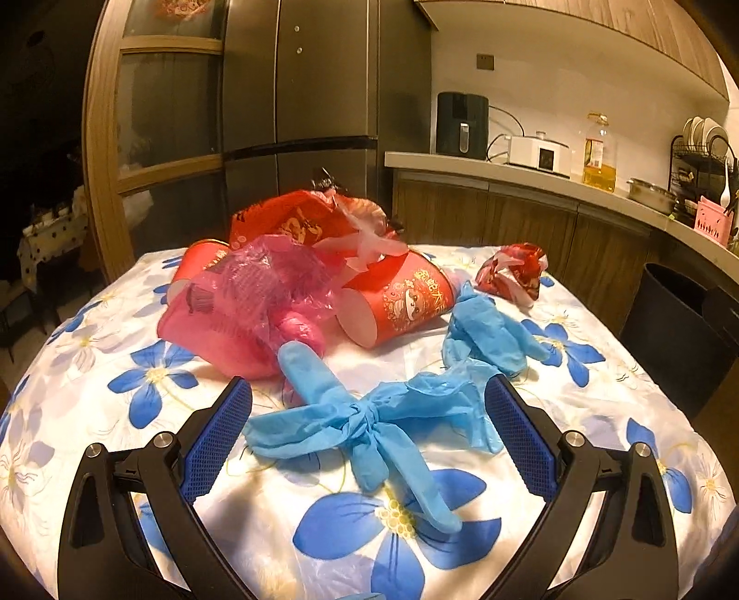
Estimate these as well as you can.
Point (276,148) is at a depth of 34.6in.
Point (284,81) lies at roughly 28.9in from the camera.
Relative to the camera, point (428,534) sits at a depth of 4.1in.
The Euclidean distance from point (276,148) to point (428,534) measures 42.6in.
